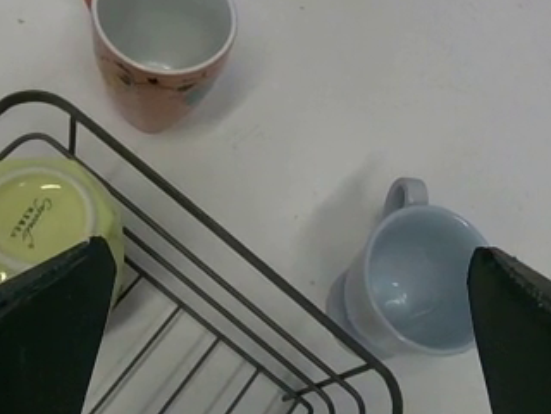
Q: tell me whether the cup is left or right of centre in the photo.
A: Left
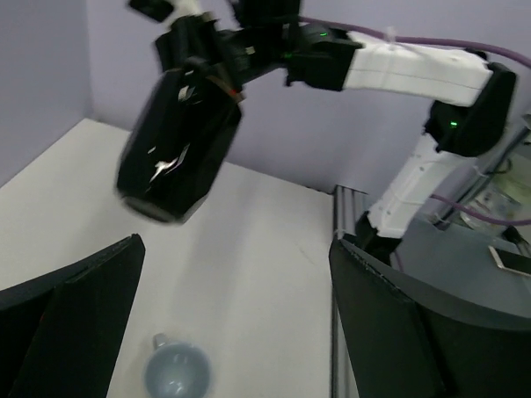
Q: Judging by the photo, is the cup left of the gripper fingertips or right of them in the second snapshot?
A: Left
